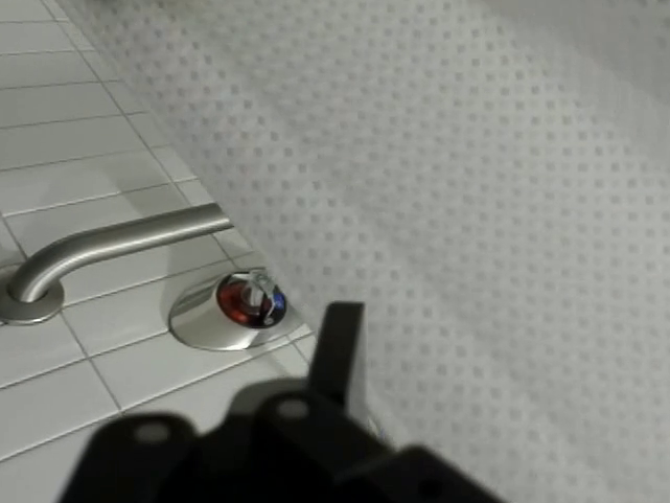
Input: How far does the spot at pixel <33, 227> lie from the point of view of this shot?
A: 0.419 m B: 0.990 m C: 0.644 m D: 1.520 m
Output: B
Input: Estimate how far from the lens the spot at pixel <437, 474> is.
A: 0.159 m B: 0.092 m
Output: B
Input: Quick one: depth of the spot at pixel <147, 407>?
A: 1.677 m B: 0.871 m C: 0.452 m D: 0.235 m
Output: B
Input: Figure out whether the spot at pixel <298, 438> or the spot at pixel <217, 275> is nearer the camera.
A: the spot at pixel <298, 438> B: the spot at pixel <217, 275>
Output: A
Input: Determine whether the spot at pixel <33, 167> is located at a distance greater than 2 m from the camera.
A: No B: Yes
Output: A
